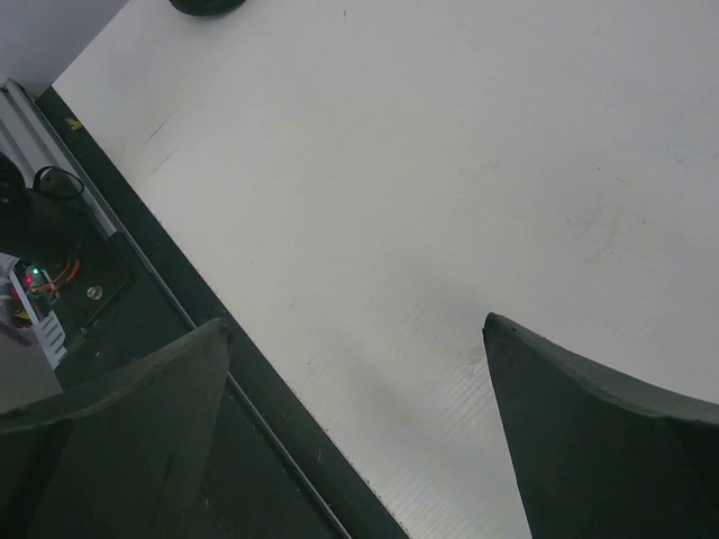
Question: What's the z-distance of the spot at pixel 412,391 from the camera?
Answer: 29.8 cm.

Question: Work out how far the spot at pixel 409,110 is from the camera's viewpoint.
Answer: 36.5 cm.

Question: How far apart, point to point, are the spot at pixel 436,341 and the spot at pixel 438,399?
Answer: 3.8 cm.

Question: what is distance of the spot at pixel 436,341 to the camera
Answer: 30.2 cm.

